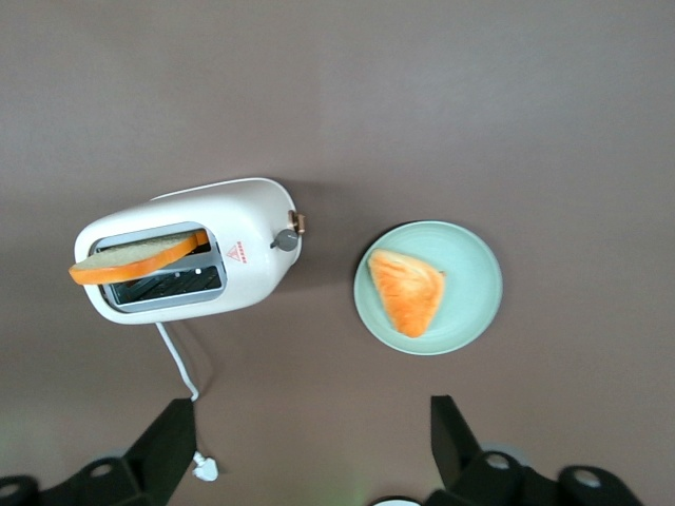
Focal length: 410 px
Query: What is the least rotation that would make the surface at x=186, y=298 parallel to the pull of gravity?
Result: 57°
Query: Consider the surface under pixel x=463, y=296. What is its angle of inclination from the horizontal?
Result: 5°
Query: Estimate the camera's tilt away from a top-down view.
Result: 17°
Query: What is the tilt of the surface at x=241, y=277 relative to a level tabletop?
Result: 3°
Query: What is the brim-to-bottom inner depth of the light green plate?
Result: 1.3 cm
